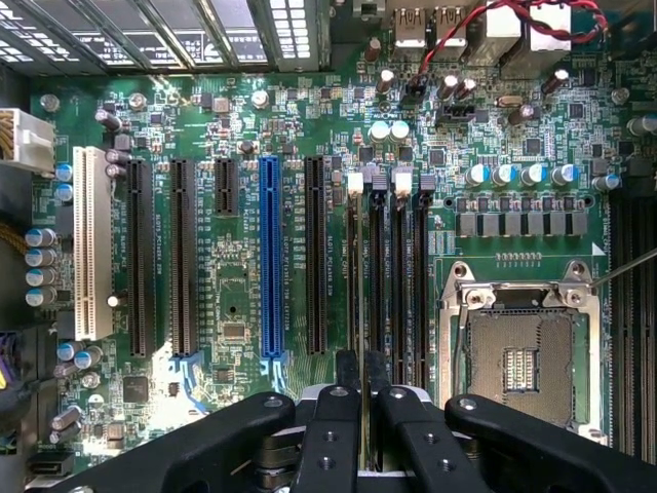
> From the camera, how far is the spot at (123,282)? Measure in cm. Just the number.
19.3
> Point to a CPU socket, then give the depth in cm.
(524,359), 19.0 cm
